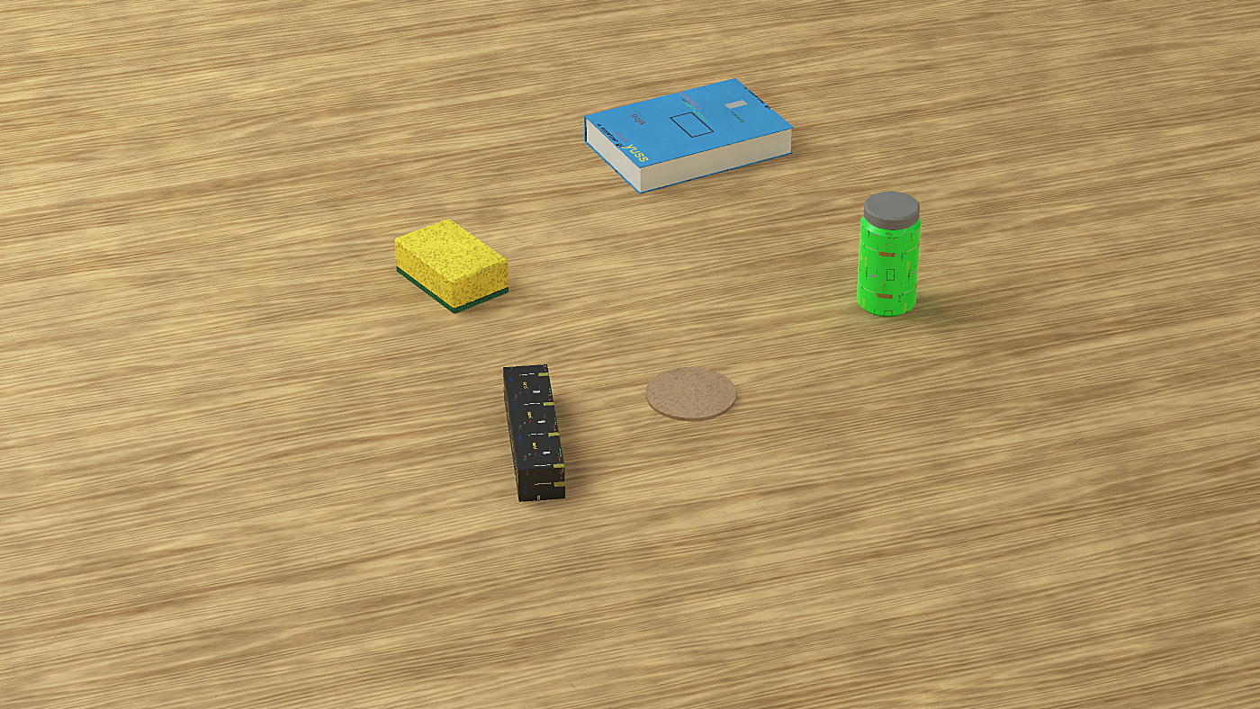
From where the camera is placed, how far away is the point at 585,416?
2.80 m

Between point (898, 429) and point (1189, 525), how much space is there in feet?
0.99

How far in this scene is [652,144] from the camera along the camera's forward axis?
3.18 metres

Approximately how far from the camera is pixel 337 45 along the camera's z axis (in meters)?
3.46

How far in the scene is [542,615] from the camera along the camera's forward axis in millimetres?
2534

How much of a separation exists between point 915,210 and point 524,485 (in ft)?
1.72

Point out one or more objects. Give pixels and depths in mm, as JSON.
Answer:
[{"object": "book", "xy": [688, 135], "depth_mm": 3200}, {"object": "jar", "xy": [888, 254], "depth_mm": 2897}]

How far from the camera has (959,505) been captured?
267.2 cm

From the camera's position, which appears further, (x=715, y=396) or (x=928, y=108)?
(x=928, y=108)

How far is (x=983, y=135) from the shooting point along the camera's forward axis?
128.74 inches

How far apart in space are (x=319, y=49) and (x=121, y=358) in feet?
2.29

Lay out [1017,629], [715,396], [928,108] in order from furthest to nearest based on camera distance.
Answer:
1. [928,108]
2. [715,396]
3. [1017,629]

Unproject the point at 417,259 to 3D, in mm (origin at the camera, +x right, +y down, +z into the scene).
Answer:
(-223, -100, 2974)

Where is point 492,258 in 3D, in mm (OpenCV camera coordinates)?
(-144, -100, 2965)

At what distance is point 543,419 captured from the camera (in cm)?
272.4

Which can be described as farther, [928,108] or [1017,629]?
[928,108]

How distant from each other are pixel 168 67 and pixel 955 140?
94.7 centimetres

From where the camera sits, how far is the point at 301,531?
2639 mm
